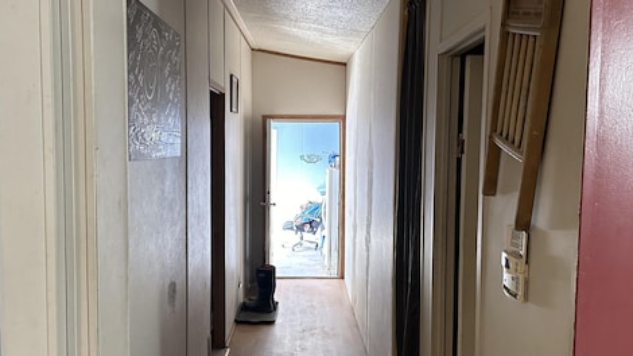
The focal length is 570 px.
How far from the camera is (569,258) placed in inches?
46.7

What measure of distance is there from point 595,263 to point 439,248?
135cm

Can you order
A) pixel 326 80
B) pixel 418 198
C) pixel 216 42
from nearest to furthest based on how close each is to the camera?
pixel 418 198 < pixel 216 42 < pixel 326 80

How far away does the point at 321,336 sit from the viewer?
479cm

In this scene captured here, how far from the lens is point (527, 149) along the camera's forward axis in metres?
1.30

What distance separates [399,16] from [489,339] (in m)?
2.09

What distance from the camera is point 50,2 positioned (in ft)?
3.23

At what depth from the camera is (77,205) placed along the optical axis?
103cm

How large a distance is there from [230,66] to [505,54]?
3504 mm

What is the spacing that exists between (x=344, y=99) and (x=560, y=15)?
552 centimetres

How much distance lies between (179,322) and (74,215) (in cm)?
176

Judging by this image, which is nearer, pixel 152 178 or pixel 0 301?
pixel 0 301

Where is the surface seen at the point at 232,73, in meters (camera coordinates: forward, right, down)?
(4.81, -0.71, -0.88)

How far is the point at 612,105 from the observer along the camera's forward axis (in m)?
1.13

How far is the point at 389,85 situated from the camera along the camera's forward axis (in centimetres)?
357

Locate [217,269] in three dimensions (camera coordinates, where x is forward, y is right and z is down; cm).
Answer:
(439, -77, 70)

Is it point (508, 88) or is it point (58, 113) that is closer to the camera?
point (58, 113)

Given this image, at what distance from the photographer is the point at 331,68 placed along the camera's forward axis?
6.70 meters

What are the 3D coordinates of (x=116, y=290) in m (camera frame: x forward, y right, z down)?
(1.17, -0.41, 0.23)

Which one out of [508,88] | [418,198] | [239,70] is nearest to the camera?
[508,88]

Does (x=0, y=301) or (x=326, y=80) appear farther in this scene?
(x=326, y=80)

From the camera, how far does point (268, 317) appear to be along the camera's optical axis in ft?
17.2

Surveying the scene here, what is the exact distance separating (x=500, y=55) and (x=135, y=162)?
1159 mm
